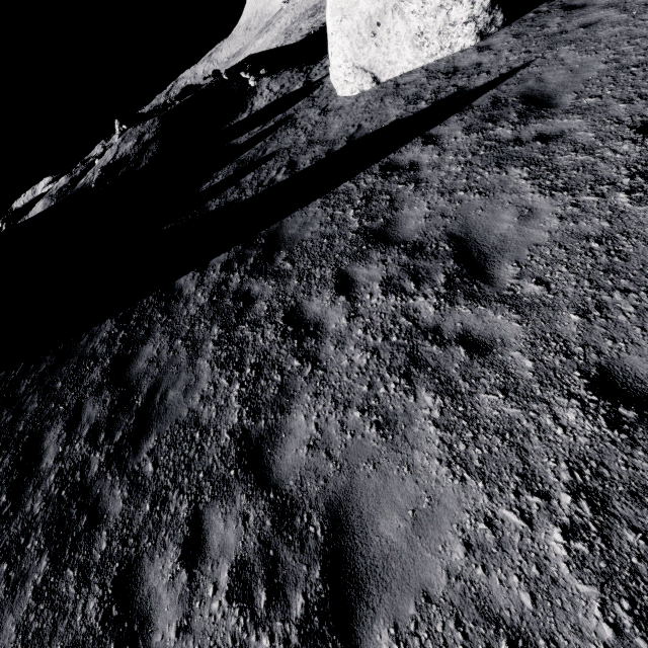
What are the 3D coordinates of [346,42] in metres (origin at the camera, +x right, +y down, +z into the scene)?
(0.68, -8.39, 9.64)

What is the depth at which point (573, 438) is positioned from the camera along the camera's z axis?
9.51ft

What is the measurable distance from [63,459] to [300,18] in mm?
74914

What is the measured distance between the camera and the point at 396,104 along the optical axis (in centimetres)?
885

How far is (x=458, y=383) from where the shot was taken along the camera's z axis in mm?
3641

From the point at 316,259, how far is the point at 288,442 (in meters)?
3.40

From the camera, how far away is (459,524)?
2904 mm

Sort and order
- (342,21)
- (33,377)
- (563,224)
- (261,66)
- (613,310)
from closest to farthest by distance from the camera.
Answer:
(613,310) < (563,224) < (33,377) < (342,21) < (261,66)

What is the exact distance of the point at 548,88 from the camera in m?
6.15

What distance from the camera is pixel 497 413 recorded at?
3.29 metres

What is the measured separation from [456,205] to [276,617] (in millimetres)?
5912

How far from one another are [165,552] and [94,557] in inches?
48.2

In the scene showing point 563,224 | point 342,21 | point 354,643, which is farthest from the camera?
point 342,21

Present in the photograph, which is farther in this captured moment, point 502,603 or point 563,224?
point 563,224

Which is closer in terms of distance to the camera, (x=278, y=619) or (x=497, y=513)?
(x=497, y=513)

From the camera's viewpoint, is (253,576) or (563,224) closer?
(253,576)

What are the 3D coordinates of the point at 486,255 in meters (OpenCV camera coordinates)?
(2.25, -0.95, 4.48)

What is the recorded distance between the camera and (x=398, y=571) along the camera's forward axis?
290 centimetres

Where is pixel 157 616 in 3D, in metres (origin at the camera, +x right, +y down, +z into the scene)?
(-1.85, 3.25, 3.61)

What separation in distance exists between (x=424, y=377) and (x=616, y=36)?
787cm

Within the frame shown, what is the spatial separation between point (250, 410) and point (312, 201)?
5.08 m

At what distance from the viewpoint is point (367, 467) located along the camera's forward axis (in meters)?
3.55

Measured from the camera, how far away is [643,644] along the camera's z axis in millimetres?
2121
